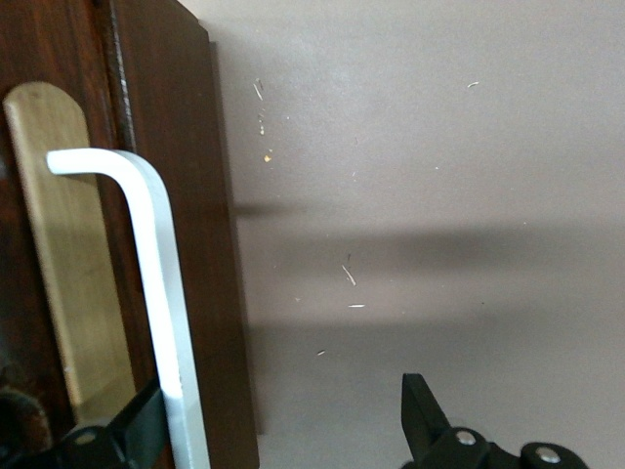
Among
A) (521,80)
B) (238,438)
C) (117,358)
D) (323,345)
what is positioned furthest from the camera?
(323,345)

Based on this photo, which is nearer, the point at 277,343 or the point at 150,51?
the point at 150,51

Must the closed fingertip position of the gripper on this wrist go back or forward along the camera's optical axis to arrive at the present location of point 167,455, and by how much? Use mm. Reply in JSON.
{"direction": "back", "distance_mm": 25}

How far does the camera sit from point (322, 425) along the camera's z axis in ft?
0.995

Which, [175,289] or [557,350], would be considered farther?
[557,350]

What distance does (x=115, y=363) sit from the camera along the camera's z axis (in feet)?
0.475

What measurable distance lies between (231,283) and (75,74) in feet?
0.533

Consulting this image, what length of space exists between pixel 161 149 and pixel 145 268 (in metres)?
0.074

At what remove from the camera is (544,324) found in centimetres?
26.2

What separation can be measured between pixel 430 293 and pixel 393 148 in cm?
10.5

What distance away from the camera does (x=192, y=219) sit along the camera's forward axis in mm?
205

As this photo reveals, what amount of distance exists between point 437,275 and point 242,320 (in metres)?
0.150

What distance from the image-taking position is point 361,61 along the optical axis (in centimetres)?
24.3

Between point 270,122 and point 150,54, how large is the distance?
0.099 metres

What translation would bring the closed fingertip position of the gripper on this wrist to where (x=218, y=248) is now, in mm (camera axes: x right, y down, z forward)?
(-52, -56, 80)

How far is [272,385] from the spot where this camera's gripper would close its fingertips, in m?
0.150

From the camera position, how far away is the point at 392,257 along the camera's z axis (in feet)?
0.877

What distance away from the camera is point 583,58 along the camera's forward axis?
226 millimetres

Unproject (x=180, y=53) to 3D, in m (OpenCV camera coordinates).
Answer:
(-0.073, -0.100, 0.203)

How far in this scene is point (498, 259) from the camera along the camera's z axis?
0.258m

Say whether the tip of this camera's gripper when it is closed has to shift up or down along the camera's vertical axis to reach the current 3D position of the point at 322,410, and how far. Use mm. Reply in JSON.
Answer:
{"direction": "down", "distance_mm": 75}

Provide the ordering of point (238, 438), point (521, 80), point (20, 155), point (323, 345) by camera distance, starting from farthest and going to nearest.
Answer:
1. point (323, 345)
2. point (238, 438)
3. point (521, 80)
4. point (20, 155)

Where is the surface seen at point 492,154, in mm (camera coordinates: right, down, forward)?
(115, -54, 244)

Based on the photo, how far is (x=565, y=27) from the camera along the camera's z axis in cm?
22.4

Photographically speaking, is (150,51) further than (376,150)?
No

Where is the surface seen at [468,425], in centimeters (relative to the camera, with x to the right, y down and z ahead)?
(11.6, 14.2, 28.6)
